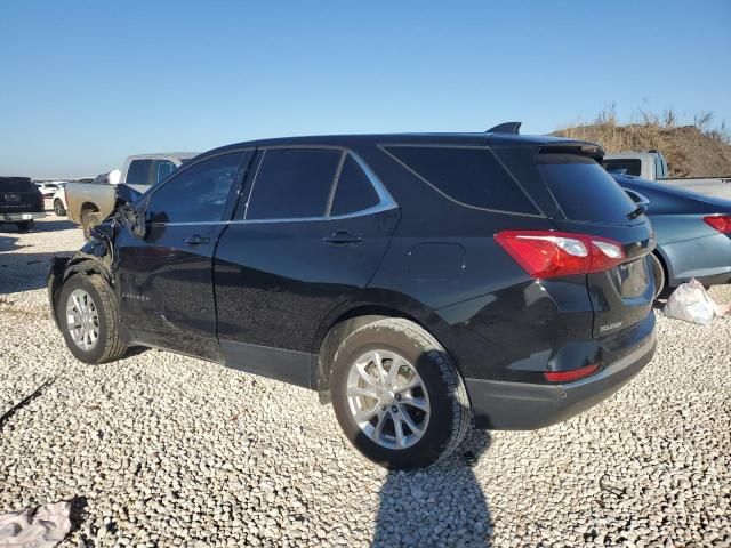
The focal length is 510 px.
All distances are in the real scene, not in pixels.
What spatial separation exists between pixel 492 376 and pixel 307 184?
1.50 m

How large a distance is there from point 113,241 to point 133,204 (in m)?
0.33

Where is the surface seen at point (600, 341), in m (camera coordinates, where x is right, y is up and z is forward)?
(1.07, -0.31, 2.33)

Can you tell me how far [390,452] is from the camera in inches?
103

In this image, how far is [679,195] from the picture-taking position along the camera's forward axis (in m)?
5.43

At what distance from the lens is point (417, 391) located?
2.59m

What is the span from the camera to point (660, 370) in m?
3.96

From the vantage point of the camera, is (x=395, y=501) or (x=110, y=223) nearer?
(x=395, y=501)

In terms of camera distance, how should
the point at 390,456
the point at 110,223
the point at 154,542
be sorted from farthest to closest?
the point at 110,223, the point at 390,456, the point at 154,542

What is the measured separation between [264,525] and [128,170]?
367 inches

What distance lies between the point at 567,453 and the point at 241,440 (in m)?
1.86

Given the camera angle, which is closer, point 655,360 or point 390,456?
point 390,456

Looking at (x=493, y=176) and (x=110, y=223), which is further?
(x=110, y=223)

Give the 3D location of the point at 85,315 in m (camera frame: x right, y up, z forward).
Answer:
(-2.27, -0.34, 4.11)

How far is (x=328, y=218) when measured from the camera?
2811 mm

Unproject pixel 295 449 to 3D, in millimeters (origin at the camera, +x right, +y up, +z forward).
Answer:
(-401, -1000, 2898)

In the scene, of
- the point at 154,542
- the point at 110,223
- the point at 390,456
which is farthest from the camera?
the point at 110,223

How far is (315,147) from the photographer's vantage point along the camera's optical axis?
3025mm

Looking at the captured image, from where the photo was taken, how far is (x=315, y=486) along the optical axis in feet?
8.36

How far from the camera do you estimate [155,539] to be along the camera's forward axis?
218 cm

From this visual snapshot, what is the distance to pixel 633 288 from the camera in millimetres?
2562

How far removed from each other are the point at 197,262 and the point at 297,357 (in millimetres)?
966

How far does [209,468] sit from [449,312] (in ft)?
5.01
